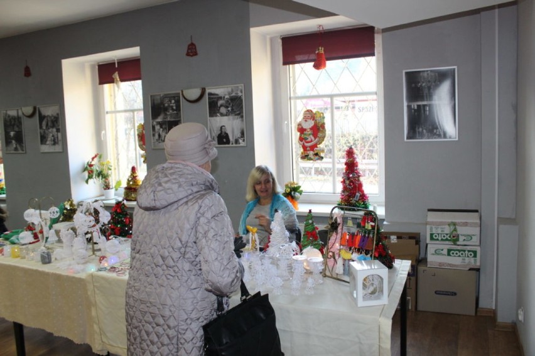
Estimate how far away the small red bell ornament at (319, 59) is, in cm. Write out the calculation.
Edge pixels: (323, 47), (317, 70)
True span ≈ 22.2 cm
Apparent span = √((323 - 317)² + (70 - 47)²) = 24 px
Focal length ≈ 450 px
Depth = focal length × true span / apparent span = 450 × 22.2 / 24 = 416.2 cm
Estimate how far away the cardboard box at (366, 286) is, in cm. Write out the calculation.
Edge pixels: (369, 260), (369, 306)
True span ≈ 20.5 cm
Apparent span = 306 - 260 = 46 px
Depth = focal length × true span / apparent span = 450 × 20.5 / 46 = 200.5 cm
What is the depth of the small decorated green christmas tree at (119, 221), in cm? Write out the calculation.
Edge pixels: (122, 199), (120, 236)
True span ≈ 28.0 cm
Apparent span = √((122 - 120)² + (236 - 199)²) = 37 px
Depth = focal length × true span / apparent span = 450 × 28.0 / 37 = 340.5 cm
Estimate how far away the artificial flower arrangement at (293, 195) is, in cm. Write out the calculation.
Edge pixels: (300, 185), (294, 209)
True span ≈ 23.4 cm
Apparent span = √((300 - 294)² + (209 - 185)²) = 25 px
Depth = focal length × true span / apparent span = 450 × 23.4 / 25 = 421.2 cm
